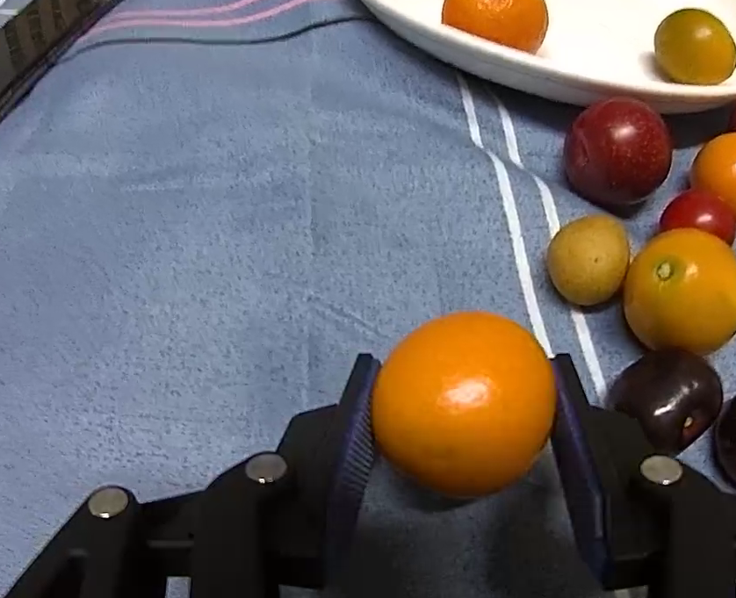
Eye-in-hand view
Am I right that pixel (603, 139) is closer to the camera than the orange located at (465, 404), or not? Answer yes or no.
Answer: no
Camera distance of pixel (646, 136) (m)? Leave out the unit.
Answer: 0.152
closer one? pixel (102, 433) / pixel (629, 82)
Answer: pixel (102, 433)
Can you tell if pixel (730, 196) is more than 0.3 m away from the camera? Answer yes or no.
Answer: no
